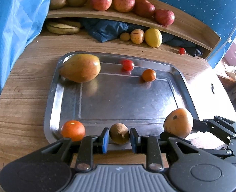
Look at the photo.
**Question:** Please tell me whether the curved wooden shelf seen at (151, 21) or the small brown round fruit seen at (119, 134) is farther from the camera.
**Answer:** the curved wooden shelf

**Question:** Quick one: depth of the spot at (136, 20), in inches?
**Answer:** 12.2 in

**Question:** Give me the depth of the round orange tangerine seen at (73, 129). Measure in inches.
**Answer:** 5.9 in

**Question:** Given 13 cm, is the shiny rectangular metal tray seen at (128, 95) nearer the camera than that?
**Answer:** no

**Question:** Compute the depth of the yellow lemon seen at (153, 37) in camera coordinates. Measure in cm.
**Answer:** 32.7 cm

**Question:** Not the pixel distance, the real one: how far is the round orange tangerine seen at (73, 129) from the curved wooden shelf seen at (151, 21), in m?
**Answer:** 0.380 m

